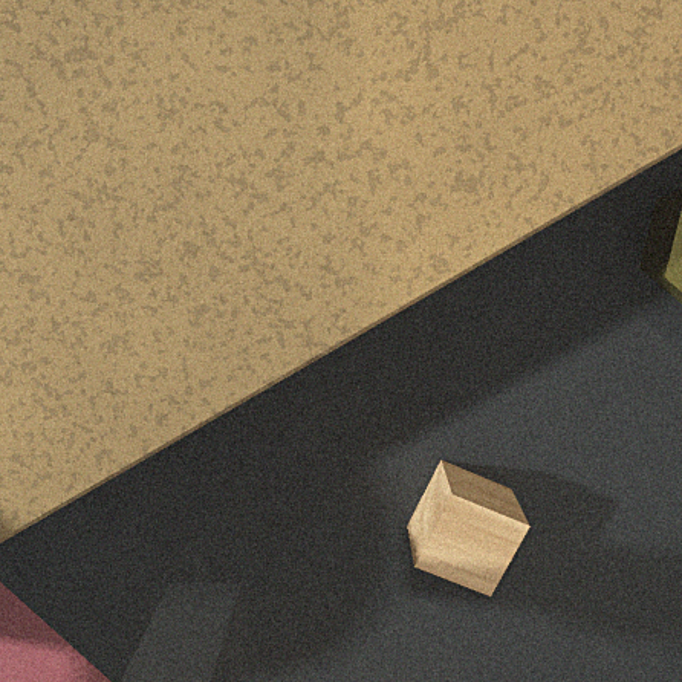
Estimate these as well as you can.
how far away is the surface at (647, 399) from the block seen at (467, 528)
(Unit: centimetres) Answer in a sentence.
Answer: The estimated distance from the surface at (647, 399) to the block seen at (467, 528) is 5.2 cm.
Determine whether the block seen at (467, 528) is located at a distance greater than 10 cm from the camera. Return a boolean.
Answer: True
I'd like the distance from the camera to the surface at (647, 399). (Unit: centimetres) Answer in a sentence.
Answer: In camera coordinates, the surface at (647, 399) has a depth of 16.8 cm.
